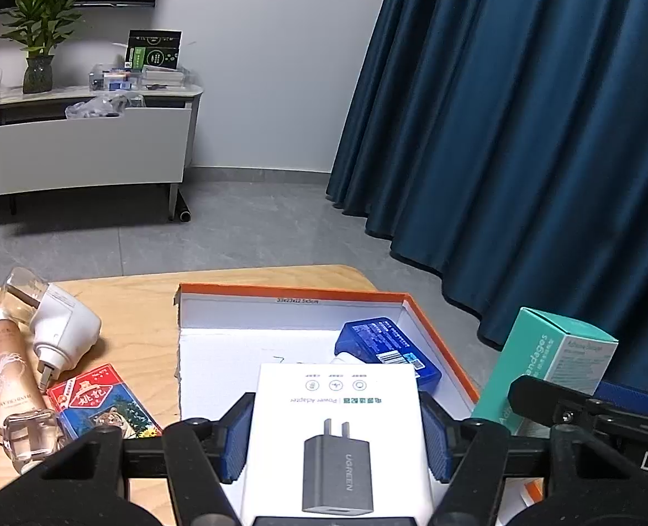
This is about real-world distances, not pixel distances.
Straight-line distance, pixel (x=526, y=99) to pixel (x=475, y=99): 0.2 m.
Straight-line distance, pixel (x=377, y=146) to pixel (x=378, y=259): 0.5 m.
Straight-line distance, pixel (x=532, y=206) to pixel (x=164, y=244): 1.1 m.
In this image, the depth of pixel (x=164, y=244) is roughly 1.2 m.
The distance from the camera to pixel (x=378, y=259) is 1.5 m.
For pixel (x=475, y=99) versus pixel (x=526, y=99), closer to the camera is pixel (x=526, y=99).
From the camera, pixel (x=377, y=146) is more distant than pixel (x=532, y=206) by 0.6 m.
Relative to the camera, pixel (x=525, y=250) sits at a depth of 1.1 m.
